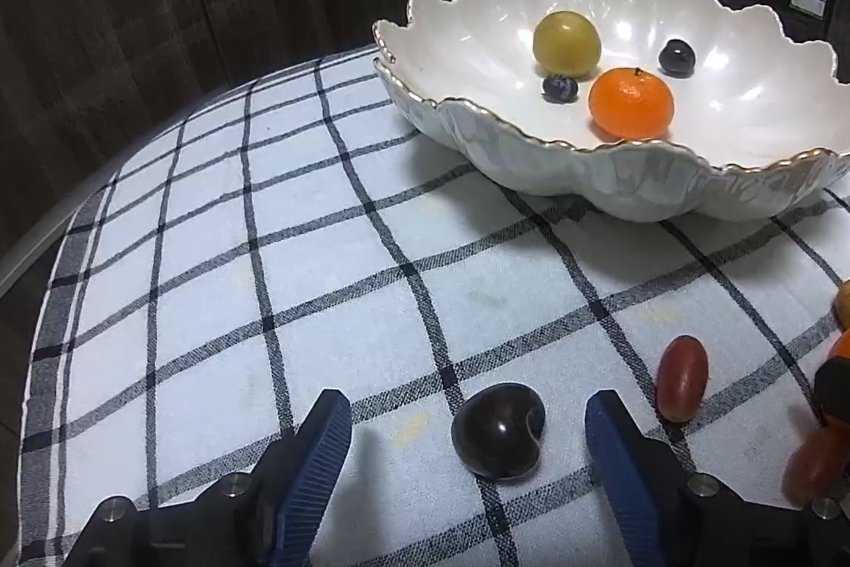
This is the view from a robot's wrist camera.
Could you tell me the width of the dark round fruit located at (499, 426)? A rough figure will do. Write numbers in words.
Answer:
one inch
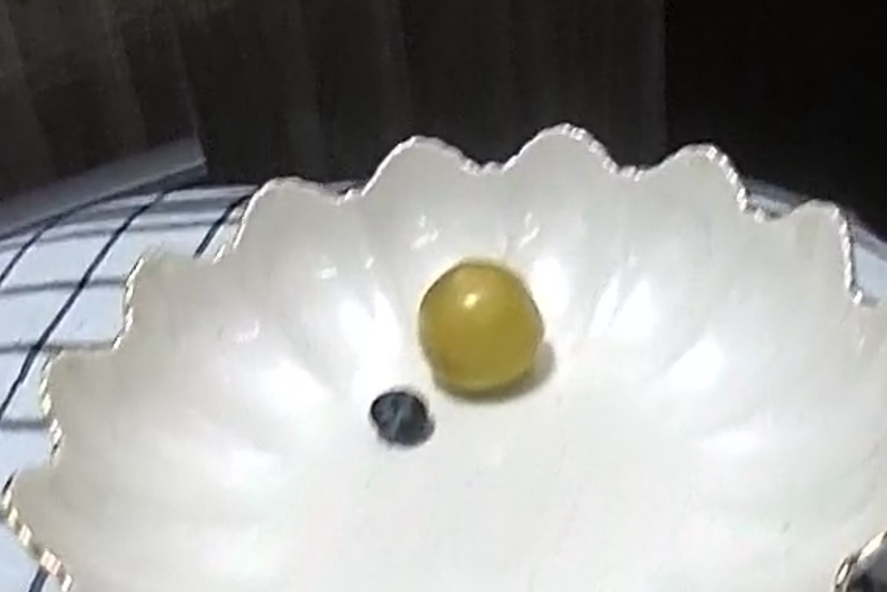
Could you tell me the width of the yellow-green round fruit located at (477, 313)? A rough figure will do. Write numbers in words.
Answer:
two inches
